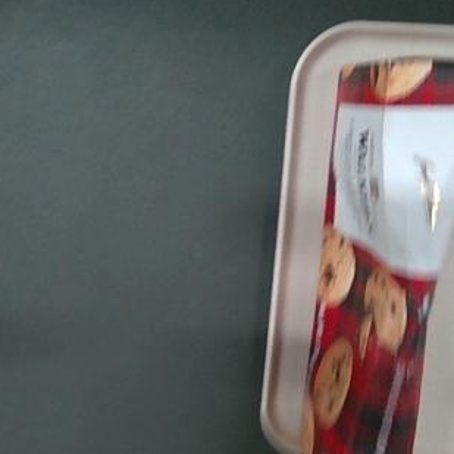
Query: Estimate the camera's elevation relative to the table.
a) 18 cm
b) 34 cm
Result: b
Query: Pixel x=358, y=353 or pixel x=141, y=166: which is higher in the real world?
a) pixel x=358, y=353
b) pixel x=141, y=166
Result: a
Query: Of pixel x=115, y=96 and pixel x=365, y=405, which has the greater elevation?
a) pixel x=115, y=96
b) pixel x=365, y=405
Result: b
